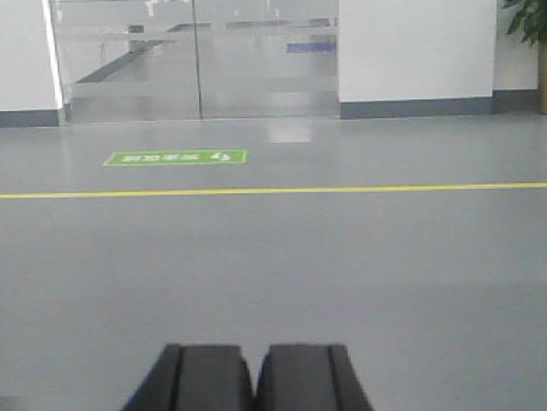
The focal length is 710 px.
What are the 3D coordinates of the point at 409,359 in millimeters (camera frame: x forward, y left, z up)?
(1844, -341, -390)

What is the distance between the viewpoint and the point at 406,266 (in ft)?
7.80

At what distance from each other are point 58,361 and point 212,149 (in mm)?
2154

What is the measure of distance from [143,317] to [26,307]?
38.3cm

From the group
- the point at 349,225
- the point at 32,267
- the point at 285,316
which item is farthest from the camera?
the point at 349,225

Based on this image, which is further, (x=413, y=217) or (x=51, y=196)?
(x=51, y=196)

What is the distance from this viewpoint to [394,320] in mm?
2034

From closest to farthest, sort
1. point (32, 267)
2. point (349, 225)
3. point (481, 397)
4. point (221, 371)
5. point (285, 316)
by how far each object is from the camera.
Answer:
point (221, 371), point (481, 397), point (285, 316), point (32, 267), point (349, 225)

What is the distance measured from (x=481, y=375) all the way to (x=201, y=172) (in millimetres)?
1975

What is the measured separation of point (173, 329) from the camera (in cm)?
201.2

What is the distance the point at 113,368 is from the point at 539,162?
94.85 inches

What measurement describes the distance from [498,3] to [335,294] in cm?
289.1

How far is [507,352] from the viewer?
6.155 feet

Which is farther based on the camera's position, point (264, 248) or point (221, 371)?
point (264, 248)

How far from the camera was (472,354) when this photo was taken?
1871mm

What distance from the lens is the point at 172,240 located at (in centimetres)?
263.8

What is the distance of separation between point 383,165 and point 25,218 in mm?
1669

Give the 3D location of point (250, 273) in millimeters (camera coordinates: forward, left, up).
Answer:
(2353, 76, -222)

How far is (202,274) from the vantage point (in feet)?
7.71

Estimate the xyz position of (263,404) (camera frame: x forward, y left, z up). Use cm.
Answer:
(10.6, 0.2, -2.9)

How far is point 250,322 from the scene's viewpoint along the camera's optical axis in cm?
204.0

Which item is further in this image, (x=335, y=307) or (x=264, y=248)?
(x=264, y=248)

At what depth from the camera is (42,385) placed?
1.77 m
